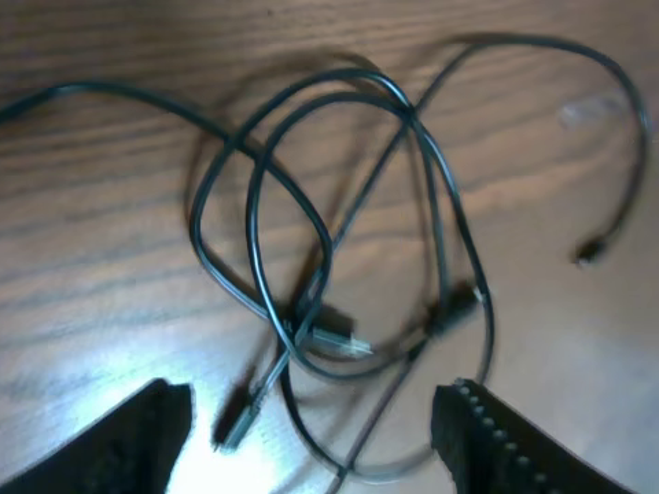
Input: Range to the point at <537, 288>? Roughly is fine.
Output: 28 cm
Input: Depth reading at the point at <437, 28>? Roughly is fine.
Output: 23 cm
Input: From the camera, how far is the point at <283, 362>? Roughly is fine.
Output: 20 cm
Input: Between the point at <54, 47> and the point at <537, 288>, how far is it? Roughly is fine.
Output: 27 cm
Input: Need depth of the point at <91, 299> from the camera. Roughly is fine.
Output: 16 cm
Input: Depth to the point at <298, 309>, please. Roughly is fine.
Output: 20 cm
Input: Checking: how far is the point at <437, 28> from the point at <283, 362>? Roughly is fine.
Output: 18 cm
